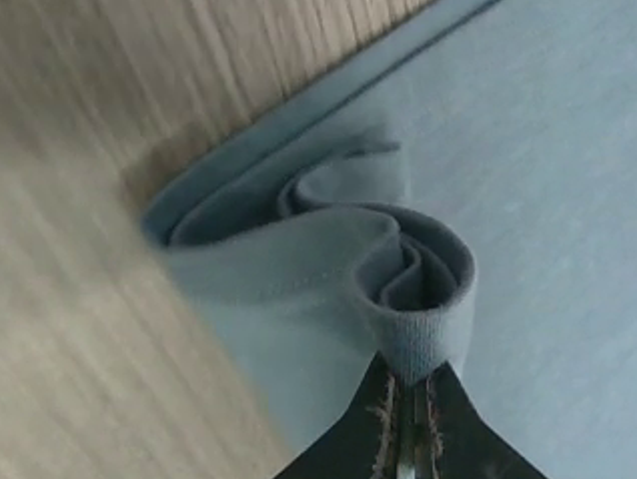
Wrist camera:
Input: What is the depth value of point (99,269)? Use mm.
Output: It's about 176 millimeters away.
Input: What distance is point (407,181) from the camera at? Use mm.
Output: Somewhere near 208 millimeters.
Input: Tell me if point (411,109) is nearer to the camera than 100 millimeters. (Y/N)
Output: N
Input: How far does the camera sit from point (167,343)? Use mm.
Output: It's roughly 195 millimeters from the lens.
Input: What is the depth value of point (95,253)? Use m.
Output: Around 0.173 meters.
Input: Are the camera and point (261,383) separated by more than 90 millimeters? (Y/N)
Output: Y
